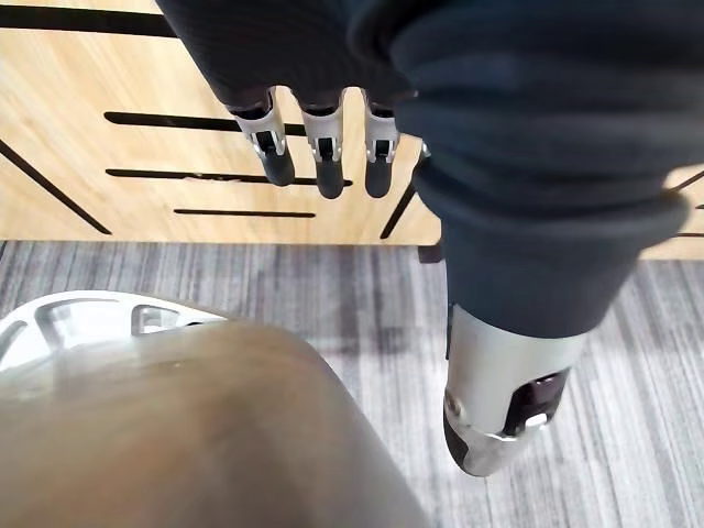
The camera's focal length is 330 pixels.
Input: Tell me the distance from the viewpoint to point x=453, y=426. Round it. Say it as you would aloud.
Output: fourteen centimetres
Input: i need the depth for point x=168, y=275
Round it. Say it as you would aloud.
Output: sixty-three centimetres
Input: From the camera, how far is point x=99, y=277? Round it. Say it as you would aloud.
Output: sixty-one centimetres
Input: Camera-to-point x=232, y=235 range? Round it. Say it as you would aloud.
Output: fifty-five centimetres
Input: Give me the depth of point x=209, y=453. Round it. Say it as you would aloud.
Output: twelve centimetres
Input: Taking 100 centimetres as the threshold, is point x=597, y=391 beyond it from the camera?
Output: no
Input: How far back from the lens is point x=521, y=463? Round it. Say it as you would aloud.
Output: fifty-eight centimetres
